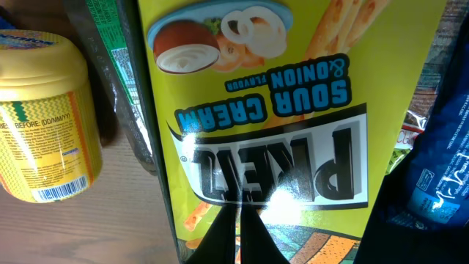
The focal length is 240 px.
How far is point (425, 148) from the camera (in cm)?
13.9
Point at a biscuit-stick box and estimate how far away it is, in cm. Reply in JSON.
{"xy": [286, 75], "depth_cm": 6.7}
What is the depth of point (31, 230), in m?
0.260
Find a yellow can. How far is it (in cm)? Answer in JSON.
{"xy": [51, 161], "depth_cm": 13.1}
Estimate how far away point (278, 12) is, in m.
0.060
